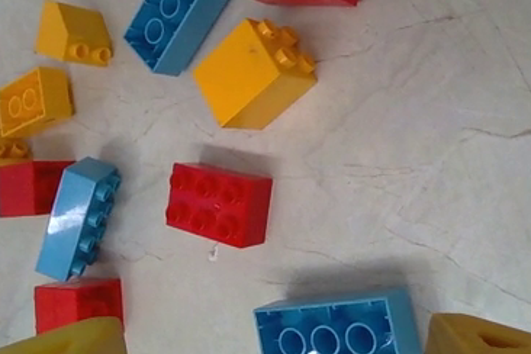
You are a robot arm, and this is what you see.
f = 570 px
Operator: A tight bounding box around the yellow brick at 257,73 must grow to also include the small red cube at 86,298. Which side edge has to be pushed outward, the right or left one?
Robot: left
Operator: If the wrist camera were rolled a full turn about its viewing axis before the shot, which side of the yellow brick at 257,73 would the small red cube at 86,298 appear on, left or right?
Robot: left
